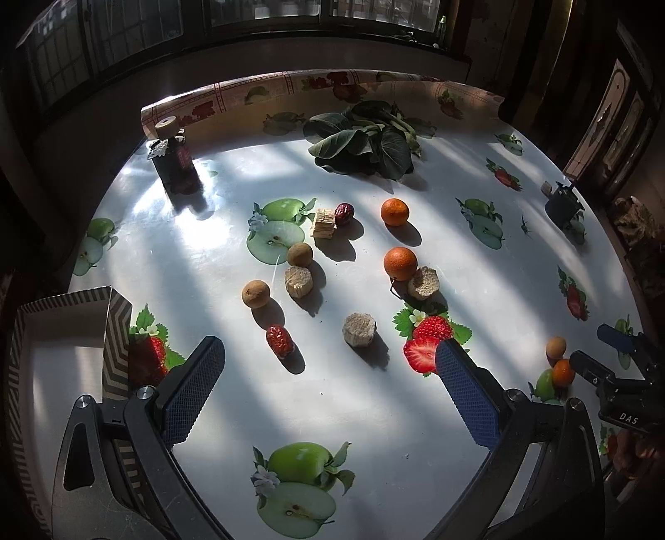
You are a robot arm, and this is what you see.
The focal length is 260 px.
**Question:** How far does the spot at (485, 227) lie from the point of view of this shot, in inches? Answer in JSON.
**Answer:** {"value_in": 11.6}

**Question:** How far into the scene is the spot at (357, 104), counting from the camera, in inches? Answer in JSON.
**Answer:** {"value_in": 17.0}

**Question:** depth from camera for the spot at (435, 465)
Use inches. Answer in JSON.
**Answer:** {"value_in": 6.0}

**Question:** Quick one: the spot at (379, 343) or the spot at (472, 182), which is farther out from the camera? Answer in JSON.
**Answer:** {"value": "spot at (472, 182)"}

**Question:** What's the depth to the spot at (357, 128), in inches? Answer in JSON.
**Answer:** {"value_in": 13.8}

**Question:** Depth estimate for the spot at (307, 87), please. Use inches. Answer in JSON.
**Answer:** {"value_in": 14.5}

